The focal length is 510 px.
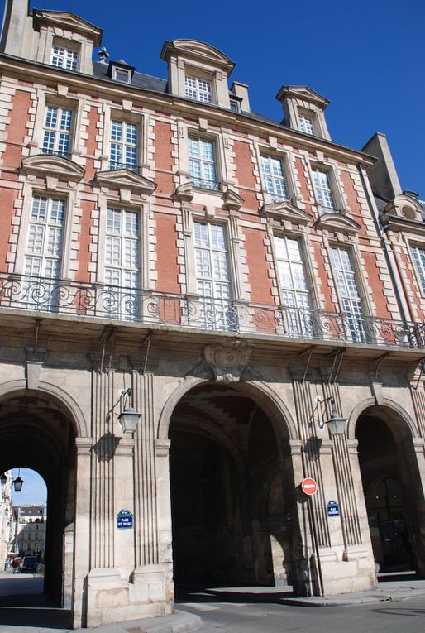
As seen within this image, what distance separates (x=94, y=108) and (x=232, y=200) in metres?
4.25

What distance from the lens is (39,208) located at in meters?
11.3

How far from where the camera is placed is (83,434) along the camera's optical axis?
29.9ft

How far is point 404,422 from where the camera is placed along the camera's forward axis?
12242 mm

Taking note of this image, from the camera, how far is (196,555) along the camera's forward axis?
1739 centimetres

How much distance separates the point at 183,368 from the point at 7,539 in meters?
73.1

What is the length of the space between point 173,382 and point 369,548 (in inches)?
207

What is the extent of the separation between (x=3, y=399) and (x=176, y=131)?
8401mm

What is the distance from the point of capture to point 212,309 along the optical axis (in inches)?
442

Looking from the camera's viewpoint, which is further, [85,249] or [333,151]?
[333,151]

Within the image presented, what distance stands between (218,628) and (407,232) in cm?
1268

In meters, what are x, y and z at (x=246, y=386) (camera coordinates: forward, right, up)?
(10.84, 0.73, -1.49)

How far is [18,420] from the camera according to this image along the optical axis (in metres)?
13.8

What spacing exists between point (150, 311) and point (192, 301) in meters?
0.93

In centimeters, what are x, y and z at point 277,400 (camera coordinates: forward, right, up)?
(1091, 140, -182)

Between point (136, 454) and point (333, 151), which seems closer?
point (136, 454)

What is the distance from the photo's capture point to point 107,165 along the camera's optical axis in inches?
483

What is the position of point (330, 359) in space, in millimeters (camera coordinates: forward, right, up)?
(11602, 2697, -984)

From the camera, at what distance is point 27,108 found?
40.3 ft

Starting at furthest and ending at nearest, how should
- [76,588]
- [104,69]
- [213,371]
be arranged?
1. [104,69]
2. [213,371]
3. [76,588]

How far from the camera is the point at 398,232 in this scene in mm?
15727

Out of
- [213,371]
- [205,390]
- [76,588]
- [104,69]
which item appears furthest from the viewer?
[104,69]
